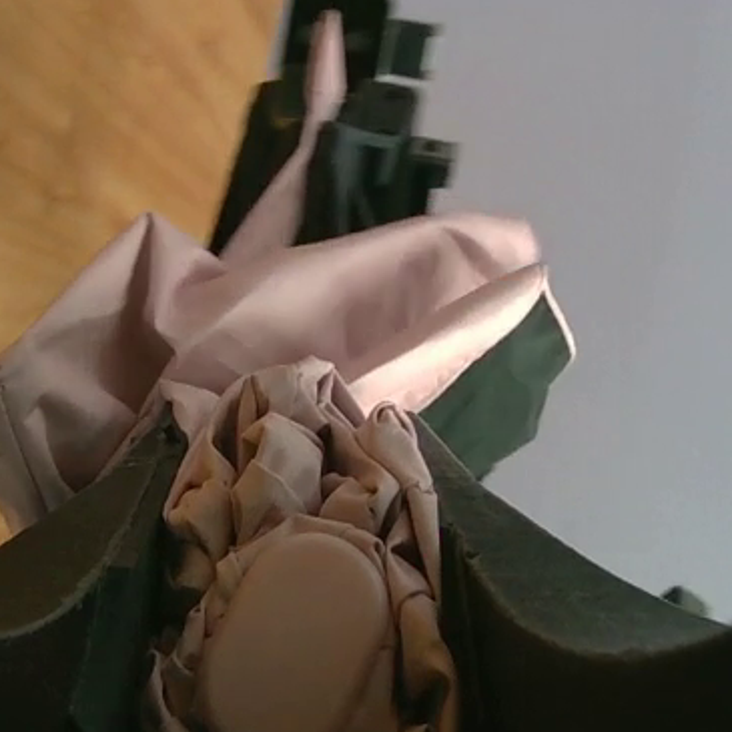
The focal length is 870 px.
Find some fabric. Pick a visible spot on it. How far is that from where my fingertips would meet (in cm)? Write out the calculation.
Where the fingertips would meet: at (290, 407), depth ≈ 14.9 cm
Fabric: at (303, 496), depth ≈ 10.1 cm
Forward = object depth - fingertip depth = 10.1 - 14.9 = -4.8 cm
Right of the fingertips ≈ 0.2 cm
Down from the fingertips ≈ 0.5 cm
Distance = √(forward² + right² + down²) = √((-4.8)² + 0.2² + 0.5²) = 4.8 cm
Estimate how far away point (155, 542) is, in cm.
9.2
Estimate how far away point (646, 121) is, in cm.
83.9
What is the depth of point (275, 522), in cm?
9.5
